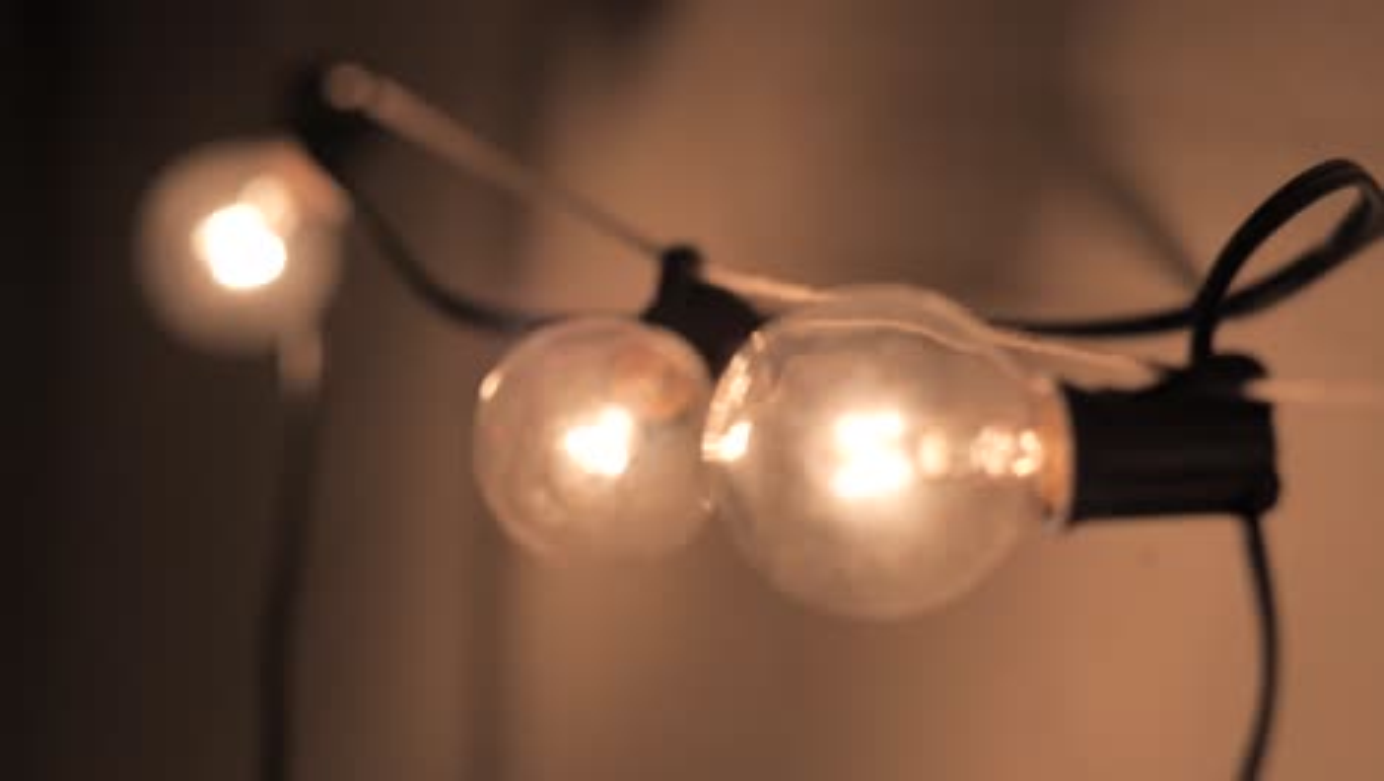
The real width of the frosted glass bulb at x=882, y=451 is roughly 4.1cm.
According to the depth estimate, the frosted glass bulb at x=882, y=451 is 26.3cm from the camera.
